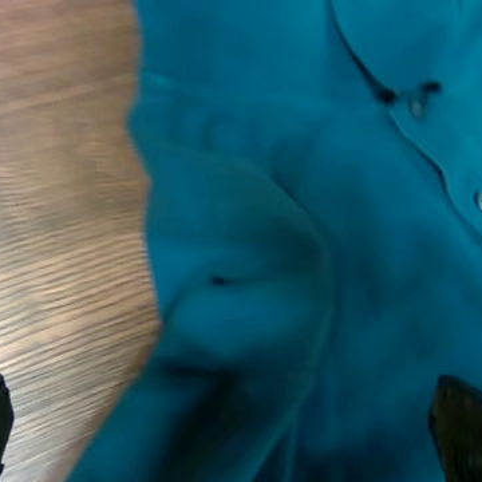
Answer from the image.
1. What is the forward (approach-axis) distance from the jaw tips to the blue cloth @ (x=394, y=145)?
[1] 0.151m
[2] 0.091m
1
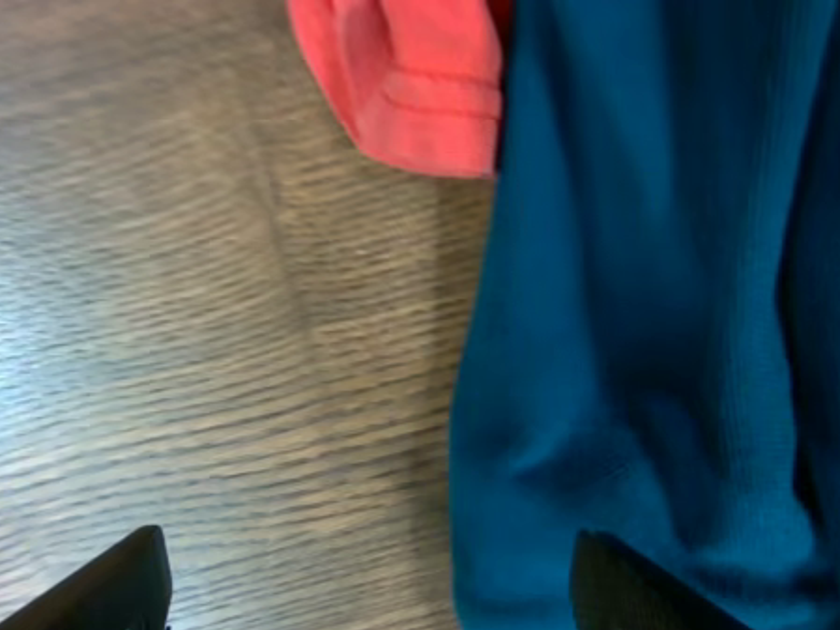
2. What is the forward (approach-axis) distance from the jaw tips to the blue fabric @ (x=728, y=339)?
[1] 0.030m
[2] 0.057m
1
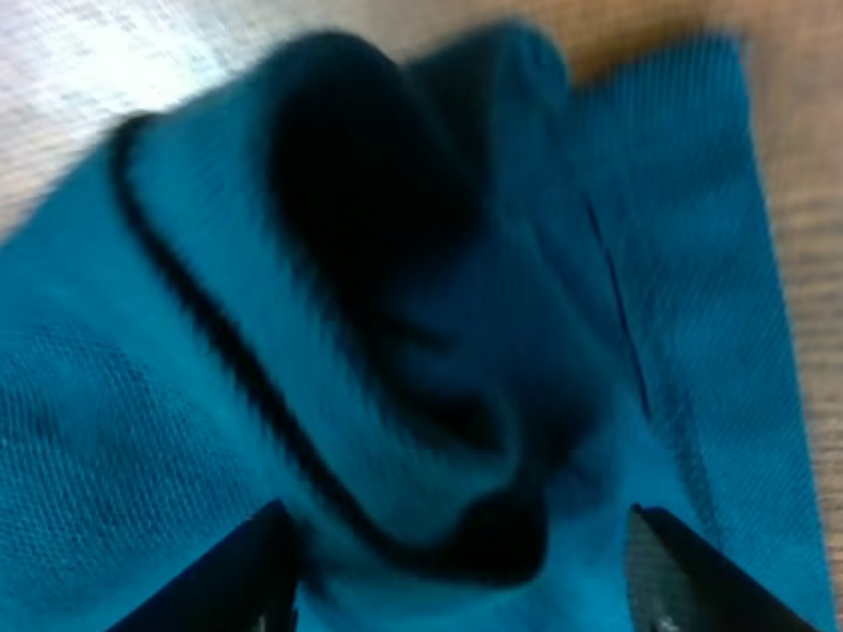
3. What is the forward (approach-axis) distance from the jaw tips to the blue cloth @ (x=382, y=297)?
0.017m.
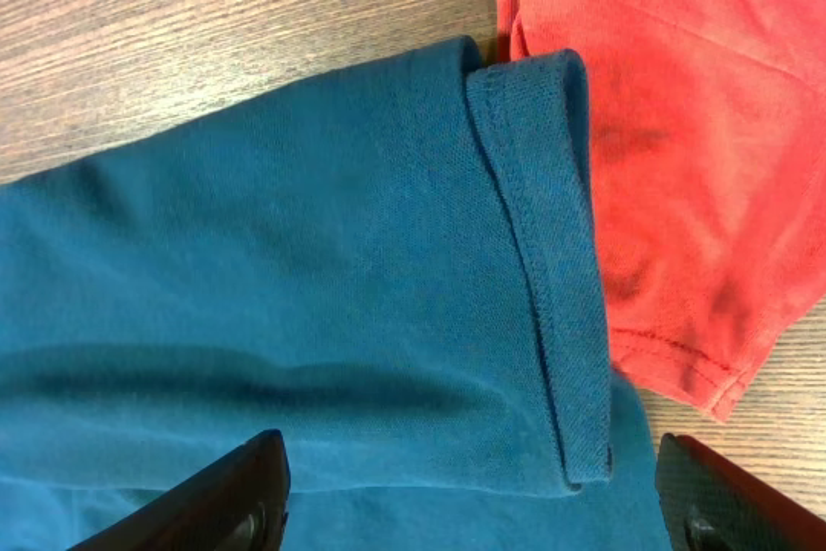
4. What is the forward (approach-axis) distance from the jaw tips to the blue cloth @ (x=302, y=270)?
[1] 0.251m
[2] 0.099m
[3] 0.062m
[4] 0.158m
2
